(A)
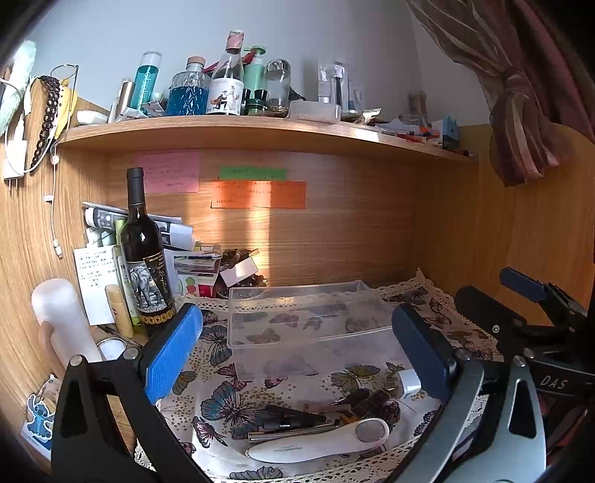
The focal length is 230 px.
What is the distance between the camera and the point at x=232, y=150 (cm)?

43.5 cm.

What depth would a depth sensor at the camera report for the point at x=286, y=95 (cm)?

35.0 cm.

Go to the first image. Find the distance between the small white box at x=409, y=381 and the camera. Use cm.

22.9 cm.

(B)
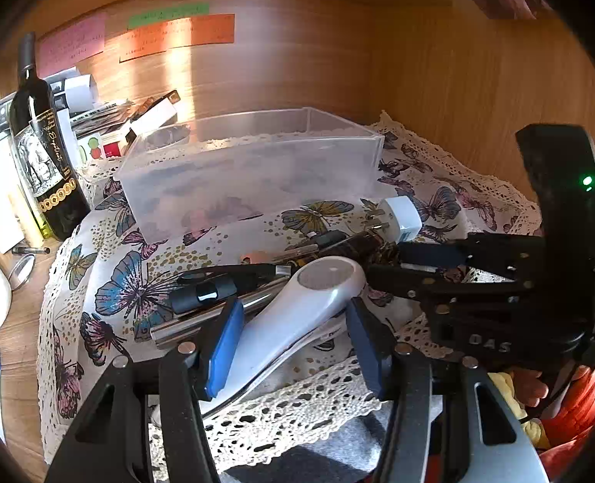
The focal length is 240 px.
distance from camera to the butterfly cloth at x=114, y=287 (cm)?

14.4 cm.

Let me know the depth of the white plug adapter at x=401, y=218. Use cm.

18.5 cm.

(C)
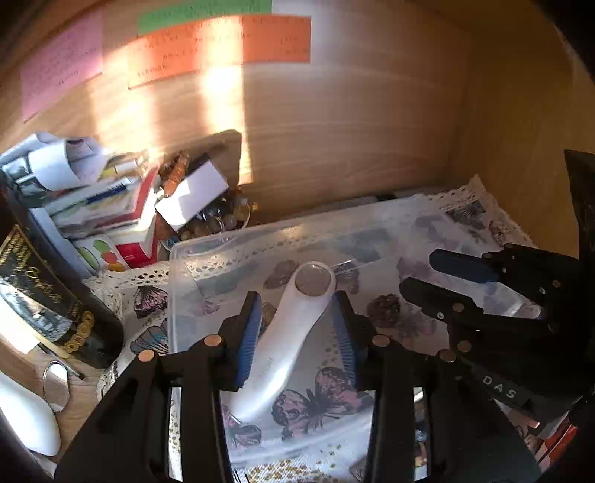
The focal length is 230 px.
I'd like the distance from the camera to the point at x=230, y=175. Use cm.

27.2 cm.

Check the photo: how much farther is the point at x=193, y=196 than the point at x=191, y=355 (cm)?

13.1 cm.

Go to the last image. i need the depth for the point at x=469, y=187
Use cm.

32.7 cm.

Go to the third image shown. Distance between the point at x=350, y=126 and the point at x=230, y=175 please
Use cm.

17.4 cm.

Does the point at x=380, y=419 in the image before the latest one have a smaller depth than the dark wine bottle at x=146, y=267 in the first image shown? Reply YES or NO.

YES.

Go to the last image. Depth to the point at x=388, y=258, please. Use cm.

25.1 cm.

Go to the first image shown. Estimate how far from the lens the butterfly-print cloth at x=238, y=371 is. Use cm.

25.5 cm.

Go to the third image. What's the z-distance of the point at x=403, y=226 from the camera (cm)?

29.2 cm.

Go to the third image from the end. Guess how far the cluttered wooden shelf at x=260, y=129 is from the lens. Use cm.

26.5 cm.

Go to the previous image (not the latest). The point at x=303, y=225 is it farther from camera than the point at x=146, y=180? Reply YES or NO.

YES.

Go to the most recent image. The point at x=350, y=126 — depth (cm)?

27.8 cm.

